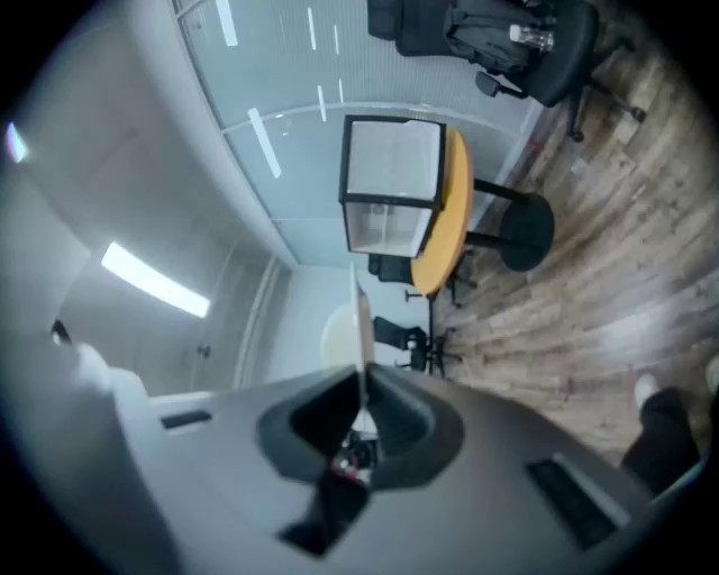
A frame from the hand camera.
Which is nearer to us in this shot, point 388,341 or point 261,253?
Point 388,341 is nearer the lens.
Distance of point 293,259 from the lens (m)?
2.63 m, roughly.
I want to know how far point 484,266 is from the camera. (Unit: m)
Its depth is about 1.33 m.
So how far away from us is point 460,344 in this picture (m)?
About 1.59 m from the camera.
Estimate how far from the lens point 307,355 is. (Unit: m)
Its depth is about 2.30 m.
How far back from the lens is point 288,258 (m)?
Roughly 2.62 m.
